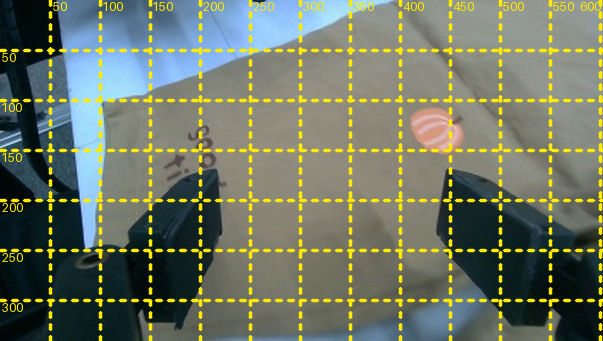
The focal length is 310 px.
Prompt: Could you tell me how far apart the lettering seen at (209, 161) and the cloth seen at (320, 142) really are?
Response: About 5.9 centimeters

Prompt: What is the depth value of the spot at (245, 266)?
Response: About 13.6 centimeters

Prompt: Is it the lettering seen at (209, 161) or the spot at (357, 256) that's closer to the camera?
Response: The spot at (357, 256)

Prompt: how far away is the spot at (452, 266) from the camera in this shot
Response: About 12.8 centimeters

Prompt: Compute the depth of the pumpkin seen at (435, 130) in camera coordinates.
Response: About 16.2 centimeters

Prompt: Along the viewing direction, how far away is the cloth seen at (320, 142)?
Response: About 16.5 centimeters

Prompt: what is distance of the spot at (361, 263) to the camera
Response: About 13.3 centimeters

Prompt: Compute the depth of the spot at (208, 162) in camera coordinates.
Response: About 16.3 centimeters

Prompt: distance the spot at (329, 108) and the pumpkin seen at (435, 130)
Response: About 5.8 centimeters

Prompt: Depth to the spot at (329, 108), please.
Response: About 17.5 centimeters

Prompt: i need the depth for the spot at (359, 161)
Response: About 15.8 centimeters

